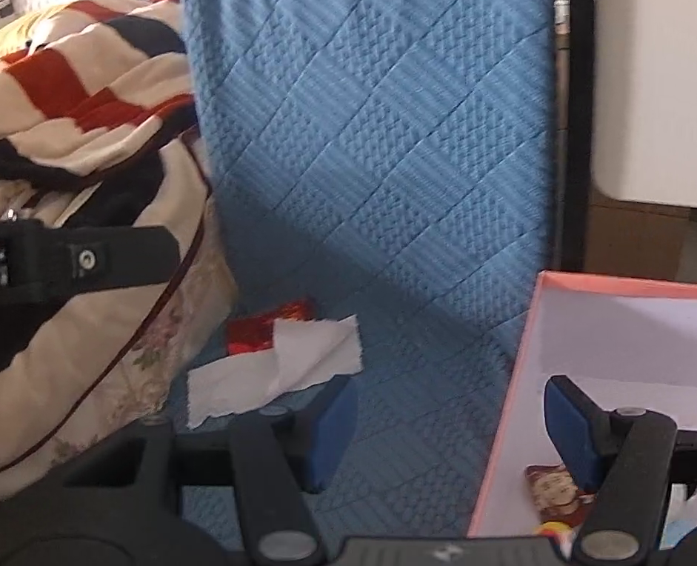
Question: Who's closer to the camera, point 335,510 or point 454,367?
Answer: point 335,510

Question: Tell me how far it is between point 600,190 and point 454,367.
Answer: 22 centimeters

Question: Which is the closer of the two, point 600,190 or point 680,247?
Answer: point 600,190

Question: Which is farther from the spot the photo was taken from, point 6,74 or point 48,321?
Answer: point 6,74

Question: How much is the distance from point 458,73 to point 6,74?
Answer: 64 centimeters

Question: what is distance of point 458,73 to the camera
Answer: 40 centimeters

